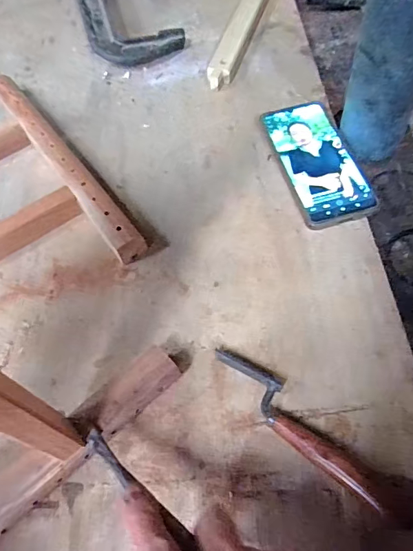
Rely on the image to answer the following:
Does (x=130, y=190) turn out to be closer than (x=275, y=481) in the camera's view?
No

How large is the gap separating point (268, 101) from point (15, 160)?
1.027 feet

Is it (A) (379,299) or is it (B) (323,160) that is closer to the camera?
(A) (379,299)

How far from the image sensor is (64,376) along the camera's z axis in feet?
1.22

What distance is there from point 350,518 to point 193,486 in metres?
0.11

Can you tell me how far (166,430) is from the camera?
1.127 ft

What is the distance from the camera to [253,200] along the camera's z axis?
1.480ft

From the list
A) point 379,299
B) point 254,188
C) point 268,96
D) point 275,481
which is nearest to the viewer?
point 275,481

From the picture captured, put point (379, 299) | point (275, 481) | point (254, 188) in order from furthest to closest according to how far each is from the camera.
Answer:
point (254, 188)
point (379, 299)
point (275, 481)

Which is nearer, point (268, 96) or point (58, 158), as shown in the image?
point (58, 158)

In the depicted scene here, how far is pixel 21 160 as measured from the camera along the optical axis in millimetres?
502

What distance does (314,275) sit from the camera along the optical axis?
0.40 m

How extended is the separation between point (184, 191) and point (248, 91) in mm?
176

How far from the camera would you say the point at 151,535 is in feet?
0.78

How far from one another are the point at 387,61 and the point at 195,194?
0.22 metres

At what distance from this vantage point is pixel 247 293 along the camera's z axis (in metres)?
0.40

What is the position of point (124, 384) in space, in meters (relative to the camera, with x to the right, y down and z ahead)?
(-0.064, 0.085, 0.333)

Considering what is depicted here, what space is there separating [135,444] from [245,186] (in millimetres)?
280

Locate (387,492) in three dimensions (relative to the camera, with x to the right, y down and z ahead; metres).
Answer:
(0.132, 0.158, 0.310)

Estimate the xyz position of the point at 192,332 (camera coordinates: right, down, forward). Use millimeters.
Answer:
(-13, 51, 384)

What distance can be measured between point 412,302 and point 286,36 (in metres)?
0.41

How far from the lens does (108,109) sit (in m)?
0.54

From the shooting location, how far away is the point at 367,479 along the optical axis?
31.6cm
